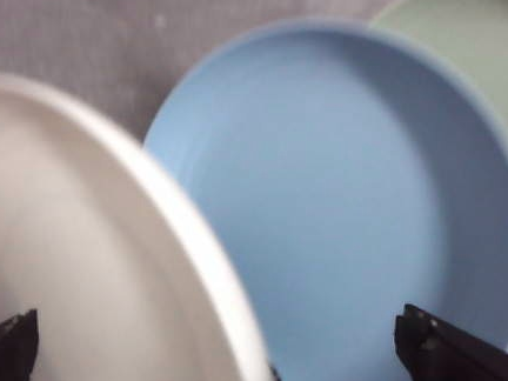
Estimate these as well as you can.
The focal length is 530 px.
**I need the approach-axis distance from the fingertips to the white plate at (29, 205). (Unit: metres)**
0.076 metres

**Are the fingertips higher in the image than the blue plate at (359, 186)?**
no

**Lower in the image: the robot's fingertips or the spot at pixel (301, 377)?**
the spot at pixel (301, 377)

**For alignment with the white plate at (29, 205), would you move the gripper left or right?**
left

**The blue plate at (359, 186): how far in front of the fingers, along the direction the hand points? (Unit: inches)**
5.1 inches

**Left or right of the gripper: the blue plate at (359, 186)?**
right

